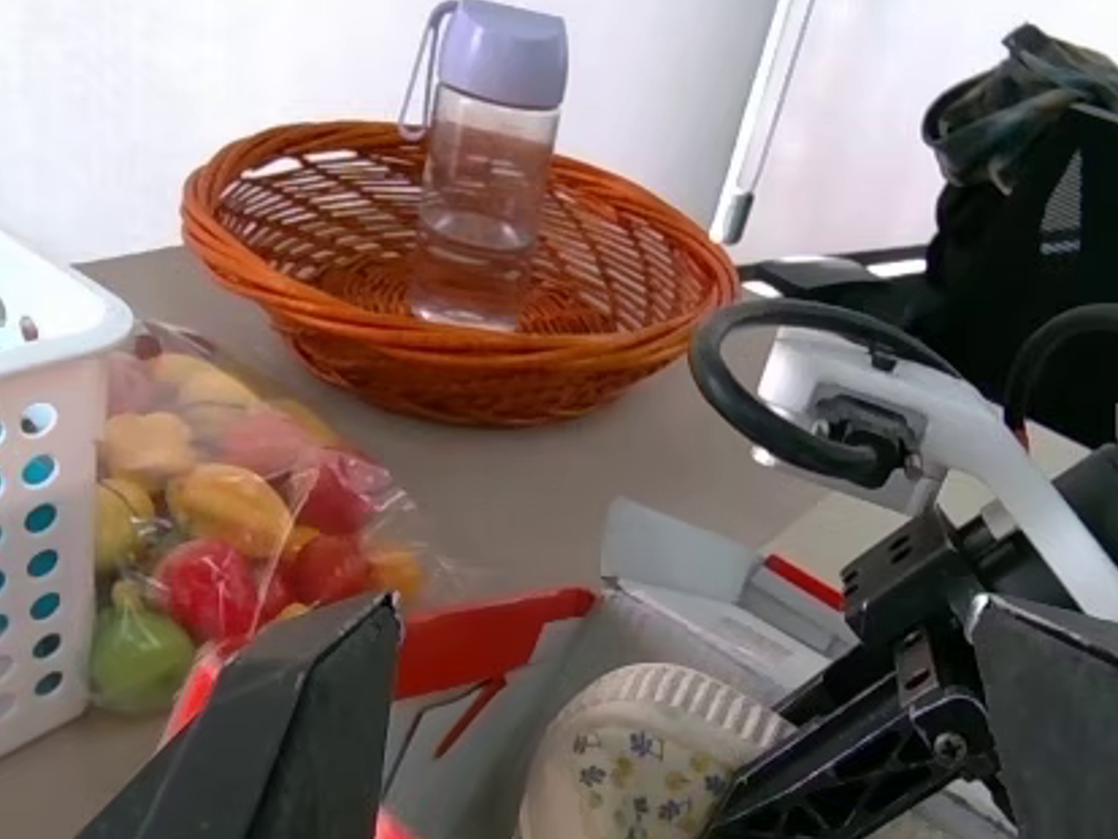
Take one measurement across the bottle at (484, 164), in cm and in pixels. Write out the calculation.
Actual size ≈ 5.9 cm
Edge pixels: (428, 155), (547, 176)
Size in pixels = √((547 - 428)² + (176 - 155)²) = 121 px
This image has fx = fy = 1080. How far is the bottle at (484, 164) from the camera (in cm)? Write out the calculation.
Distance from the camera = focal length × actual size / size in pixels = 1080 × 5.9 / 121 = 52.7 cm
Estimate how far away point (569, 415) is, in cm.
51.4
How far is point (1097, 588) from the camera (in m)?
0.200
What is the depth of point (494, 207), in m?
0.525
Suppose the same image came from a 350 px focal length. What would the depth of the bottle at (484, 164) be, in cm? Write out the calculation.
Distance from the camera = focal length × actual size / size in pixels = 350 × 5.9 / 121 = 17.1 cm
